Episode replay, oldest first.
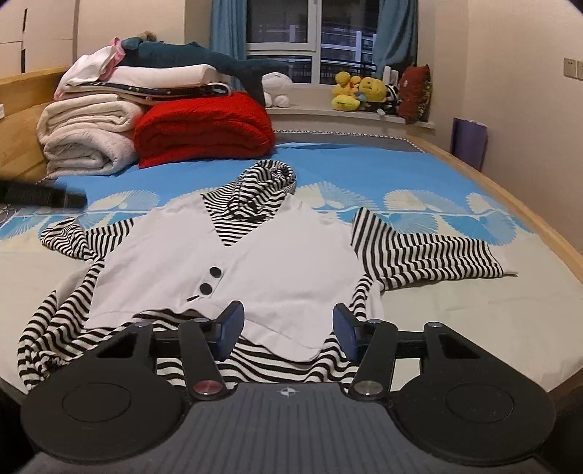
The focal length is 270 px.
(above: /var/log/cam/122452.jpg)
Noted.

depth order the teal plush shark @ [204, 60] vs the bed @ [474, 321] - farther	the teal plush shark
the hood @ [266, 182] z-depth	719 millimetres
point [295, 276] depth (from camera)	456 millimetres
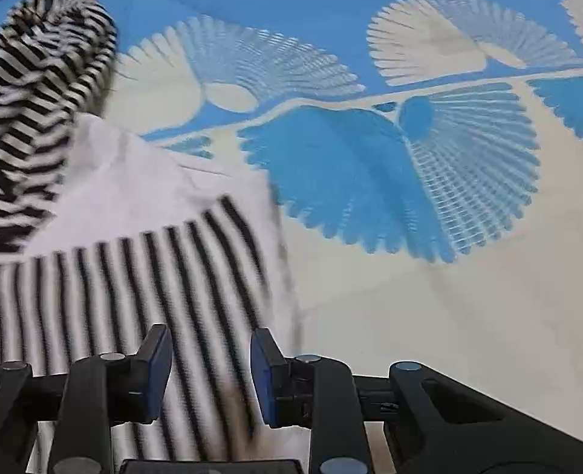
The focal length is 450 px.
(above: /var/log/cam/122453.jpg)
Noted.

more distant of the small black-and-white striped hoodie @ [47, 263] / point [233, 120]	point [233, 120]
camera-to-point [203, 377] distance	249 millimetres
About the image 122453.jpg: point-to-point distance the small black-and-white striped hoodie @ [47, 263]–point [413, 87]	337 millimetres
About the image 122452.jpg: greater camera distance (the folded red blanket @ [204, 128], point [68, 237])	the folded red blanket @ [204, 128]
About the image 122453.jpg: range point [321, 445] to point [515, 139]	364 millimetres
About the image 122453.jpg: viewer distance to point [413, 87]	386 millimetres
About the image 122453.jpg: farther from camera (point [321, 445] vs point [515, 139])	point [515, 139]
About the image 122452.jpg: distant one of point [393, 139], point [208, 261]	point [393, 139]
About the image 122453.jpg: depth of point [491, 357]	255 millimetres
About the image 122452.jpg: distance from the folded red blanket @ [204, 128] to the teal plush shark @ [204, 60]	377 millimetres
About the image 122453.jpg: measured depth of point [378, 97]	377 millimetres
